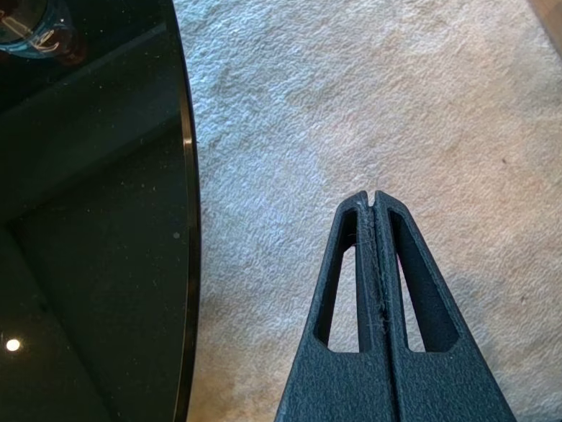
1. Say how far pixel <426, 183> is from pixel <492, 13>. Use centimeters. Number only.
25.7
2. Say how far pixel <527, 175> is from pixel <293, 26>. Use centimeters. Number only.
38.3
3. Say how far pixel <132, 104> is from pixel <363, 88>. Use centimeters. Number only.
45.5
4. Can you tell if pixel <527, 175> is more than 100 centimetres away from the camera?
no
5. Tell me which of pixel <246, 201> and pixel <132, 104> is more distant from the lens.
pixel <246, 201>
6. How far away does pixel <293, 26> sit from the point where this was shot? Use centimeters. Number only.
66.4
